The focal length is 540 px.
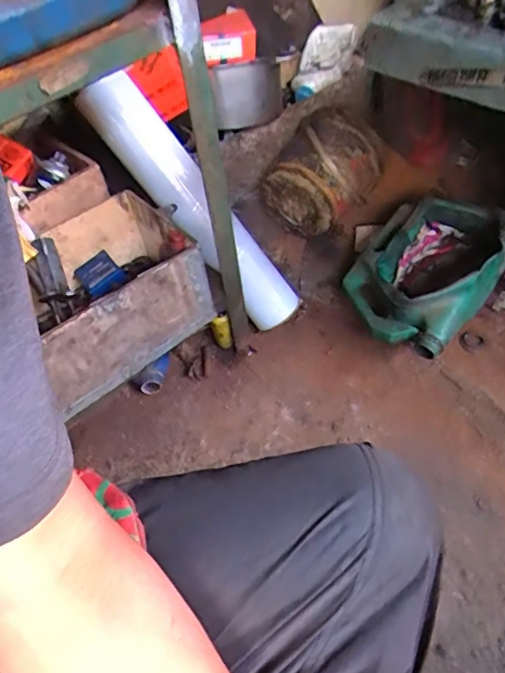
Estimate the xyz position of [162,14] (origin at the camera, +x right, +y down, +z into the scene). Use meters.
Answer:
(-0.096, -0.342, 0.570)

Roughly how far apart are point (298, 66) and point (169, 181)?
0.62 meters

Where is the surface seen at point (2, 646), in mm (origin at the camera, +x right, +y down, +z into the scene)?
(-127, 157, 272)

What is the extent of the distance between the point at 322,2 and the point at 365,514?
54.80 inches

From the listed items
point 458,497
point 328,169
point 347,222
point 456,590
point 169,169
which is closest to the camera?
point 456,590

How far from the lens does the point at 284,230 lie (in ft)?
3.81

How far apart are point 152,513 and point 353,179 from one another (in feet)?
2.74

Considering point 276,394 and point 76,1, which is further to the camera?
point 276,394

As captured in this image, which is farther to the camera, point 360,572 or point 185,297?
point 185,297

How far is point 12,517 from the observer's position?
0.837 feet

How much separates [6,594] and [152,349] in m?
0.56

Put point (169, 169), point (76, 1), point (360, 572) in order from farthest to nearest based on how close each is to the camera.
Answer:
point (169, 169)
point (76, 1)
point (360, 572)

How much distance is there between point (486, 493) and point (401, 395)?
0.20m

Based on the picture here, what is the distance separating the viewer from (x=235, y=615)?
321mm

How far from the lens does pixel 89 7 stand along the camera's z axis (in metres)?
0.54

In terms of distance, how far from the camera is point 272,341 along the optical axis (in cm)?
102.0

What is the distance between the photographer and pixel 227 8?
1101 mm

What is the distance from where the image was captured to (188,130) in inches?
40.05

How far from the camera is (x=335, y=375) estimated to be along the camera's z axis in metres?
0.96

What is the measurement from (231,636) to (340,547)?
0.08 metres

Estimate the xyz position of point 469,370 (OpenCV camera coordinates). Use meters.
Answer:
(0.370, 0.057, 0.914)

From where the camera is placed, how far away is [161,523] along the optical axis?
346 mm

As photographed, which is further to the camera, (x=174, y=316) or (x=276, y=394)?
(x=276, y=394)
